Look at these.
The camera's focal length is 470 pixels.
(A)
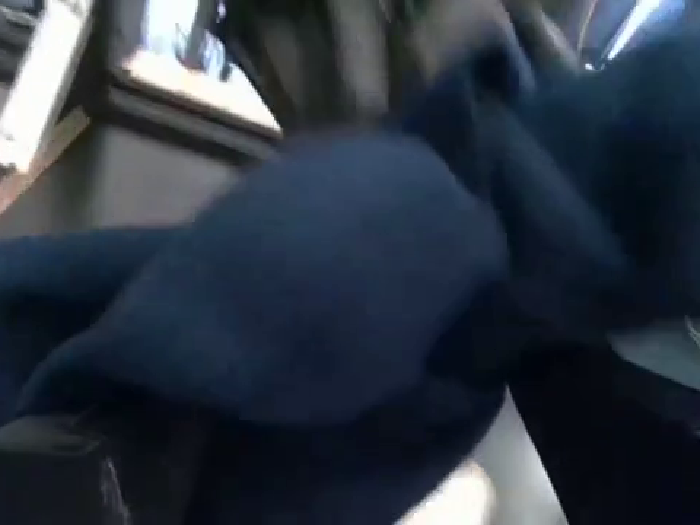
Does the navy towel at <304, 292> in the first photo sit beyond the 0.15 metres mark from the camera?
no
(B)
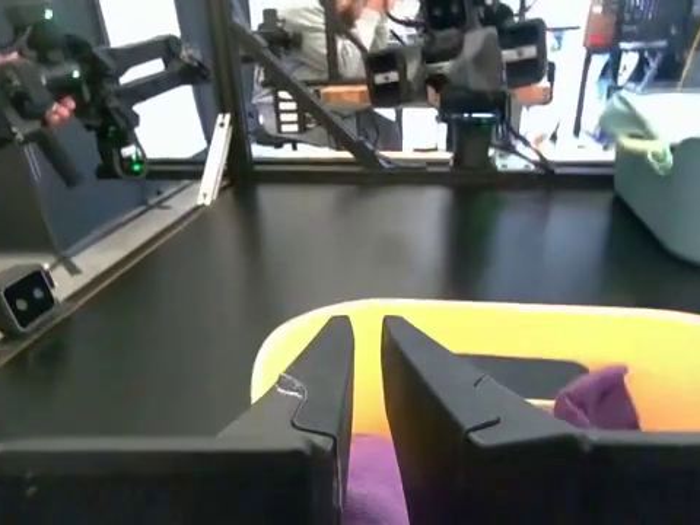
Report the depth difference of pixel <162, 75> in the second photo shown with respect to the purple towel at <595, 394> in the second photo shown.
0.695 metres
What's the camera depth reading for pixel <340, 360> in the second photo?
0.081 metres
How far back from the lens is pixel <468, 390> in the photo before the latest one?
0.092 metres
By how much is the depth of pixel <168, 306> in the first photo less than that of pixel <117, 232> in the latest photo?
2.782 metres
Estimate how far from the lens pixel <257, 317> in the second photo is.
0.409 metres
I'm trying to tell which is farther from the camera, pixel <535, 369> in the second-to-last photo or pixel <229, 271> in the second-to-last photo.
pixel <535, 369> in the second-to-last photo
